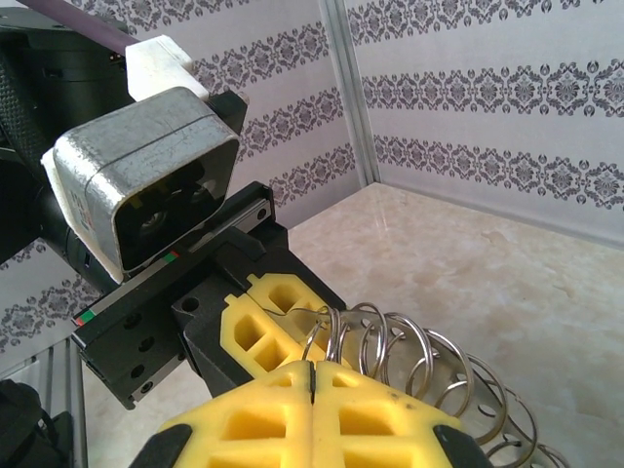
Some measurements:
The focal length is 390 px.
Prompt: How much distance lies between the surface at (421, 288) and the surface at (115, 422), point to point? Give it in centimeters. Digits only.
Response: 46.0

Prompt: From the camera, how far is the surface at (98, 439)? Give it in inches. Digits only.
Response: 19.2

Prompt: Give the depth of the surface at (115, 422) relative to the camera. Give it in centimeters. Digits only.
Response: 50.4

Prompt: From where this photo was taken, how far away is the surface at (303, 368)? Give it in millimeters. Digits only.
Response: 86

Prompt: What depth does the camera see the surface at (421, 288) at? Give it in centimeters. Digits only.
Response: 56.5

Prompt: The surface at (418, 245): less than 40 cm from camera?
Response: nope

